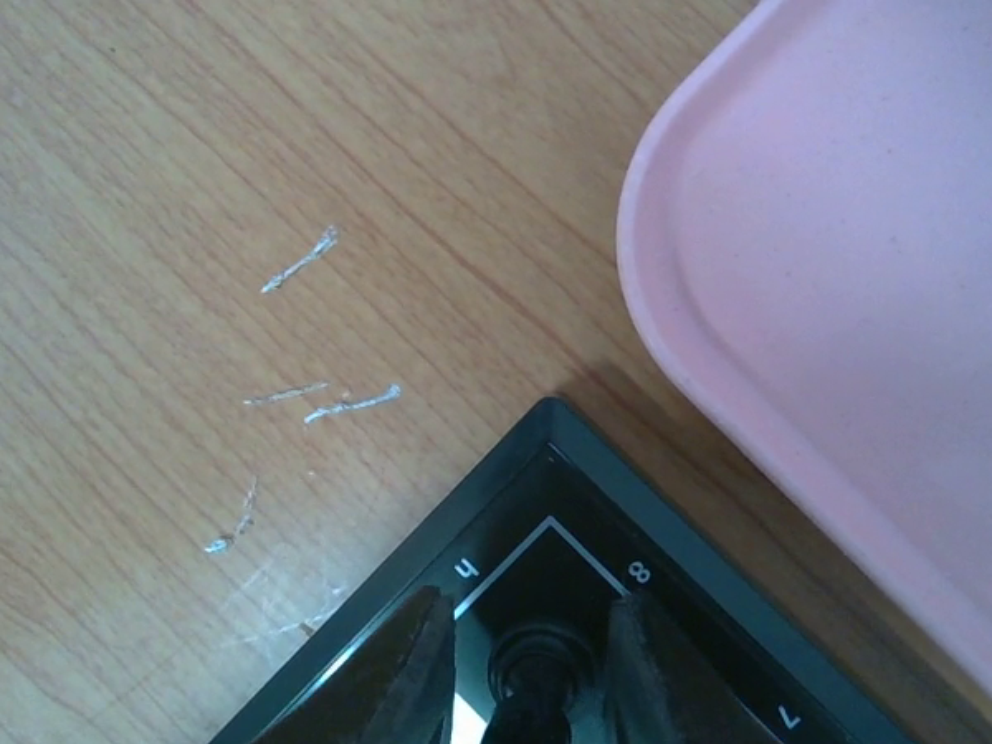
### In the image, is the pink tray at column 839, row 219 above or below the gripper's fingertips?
Above.

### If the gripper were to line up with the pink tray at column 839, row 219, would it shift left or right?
Right.

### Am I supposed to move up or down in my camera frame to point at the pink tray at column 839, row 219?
Up.

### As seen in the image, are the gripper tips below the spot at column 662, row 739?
No.

